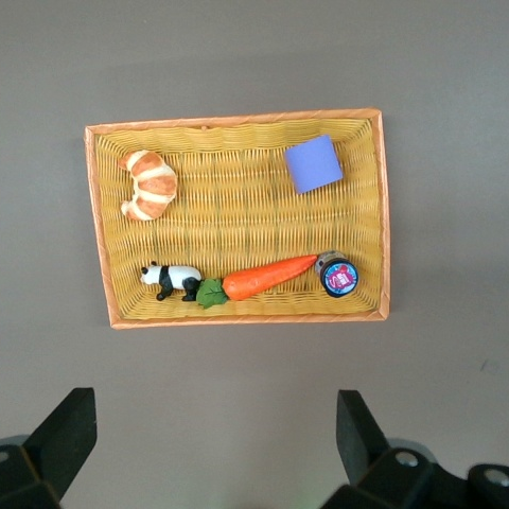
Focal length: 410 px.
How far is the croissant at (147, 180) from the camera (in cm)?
57.4
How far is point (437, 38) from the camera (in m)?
0.566
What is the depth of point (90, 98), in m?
0.604
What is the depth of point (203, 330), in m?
0.650
